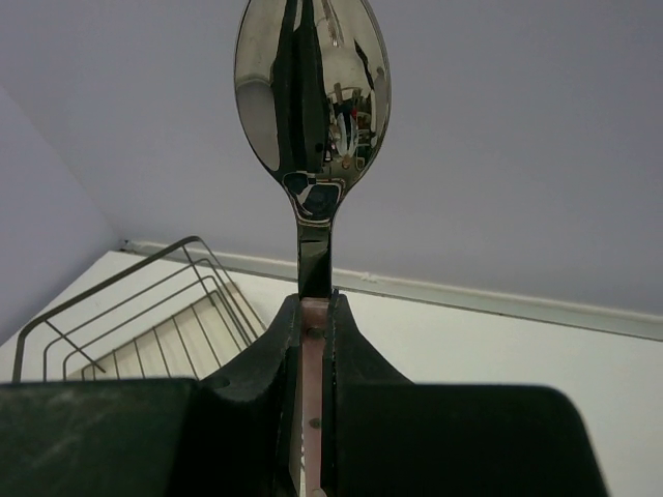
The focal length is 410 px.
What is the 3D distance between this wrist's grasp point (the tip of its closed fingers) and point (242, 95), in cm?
7.5

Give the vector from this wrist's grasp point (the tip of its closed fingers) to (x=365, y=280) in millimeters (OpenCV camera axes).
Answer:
(54, 25, 486)

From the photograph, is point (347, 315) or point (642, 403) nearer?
point (347, 315)

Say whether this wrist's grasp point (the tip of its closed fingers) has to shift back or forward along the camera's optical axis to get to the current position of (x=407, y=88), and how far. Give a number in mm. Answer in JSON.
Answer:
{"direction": "forward", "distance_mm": 257}

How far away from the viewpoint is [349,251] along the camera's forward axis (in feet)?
2.04

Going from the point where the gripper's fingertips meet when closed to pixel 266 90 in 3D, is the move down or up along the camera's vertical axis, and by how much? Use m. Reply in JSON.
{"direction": "up", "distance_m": 0.063}

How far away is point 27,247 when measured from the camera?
0.78m

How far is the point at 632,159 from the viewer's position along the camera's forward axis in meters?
0.36

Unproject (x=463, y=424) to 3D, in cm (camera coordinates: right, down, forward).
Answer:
(1.0, 1.3, 3.1)

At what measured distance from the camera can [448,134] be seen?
42.2cm

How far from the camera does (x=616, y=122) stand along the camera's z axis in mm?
346

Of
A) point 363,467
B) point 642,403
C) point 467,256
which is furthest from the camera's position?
point 467,256

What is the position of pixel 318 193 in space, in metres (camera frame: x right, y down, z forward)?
(-0.005, -0.018, 0.124)

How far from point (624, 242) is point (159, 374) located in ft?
1.88

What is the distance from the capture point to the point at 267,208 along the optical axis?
0.63 meters

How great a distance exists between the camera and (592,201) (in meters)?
0.40

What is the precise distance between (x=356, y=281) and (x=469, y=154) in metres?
0.28

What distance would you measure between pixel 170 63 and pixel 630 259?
58.4 cm

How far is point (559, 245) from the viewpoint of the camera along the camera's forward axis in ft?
1.50

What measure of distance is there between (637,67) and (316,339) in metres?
0.35

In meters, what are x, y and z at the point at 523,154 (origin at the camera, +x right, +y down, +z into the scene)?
(0.188, -0.096, 0.402)

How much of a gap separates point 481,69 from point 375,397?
39.6cm

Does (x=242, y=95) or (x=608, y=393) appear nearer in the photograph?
(x=242, y=95)

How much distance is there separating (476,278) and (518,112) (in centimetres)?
23.9

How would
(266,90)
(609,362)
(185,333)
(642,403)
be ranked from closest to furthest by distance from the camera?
(266,90), (642,403), (609,362), (185,333)

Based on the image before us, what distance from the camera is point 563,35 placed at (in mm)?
320

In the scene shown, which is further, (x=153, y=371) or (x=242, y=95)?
(x=153, y=371)
